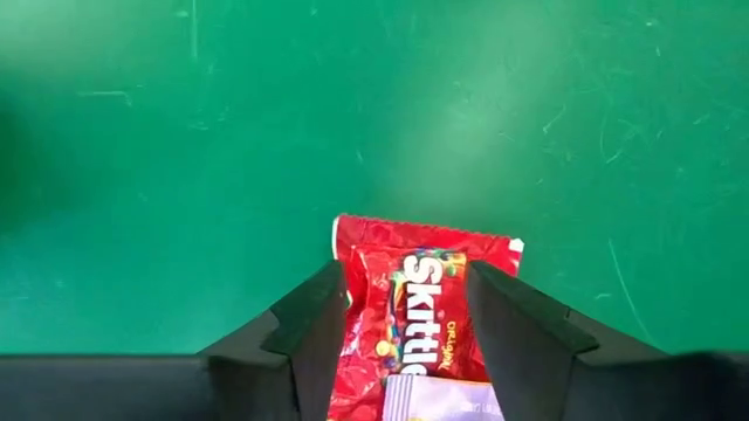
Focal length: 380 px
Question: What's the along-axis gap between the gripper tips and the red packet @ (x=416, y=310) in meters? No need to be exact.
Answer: 0.02 meters

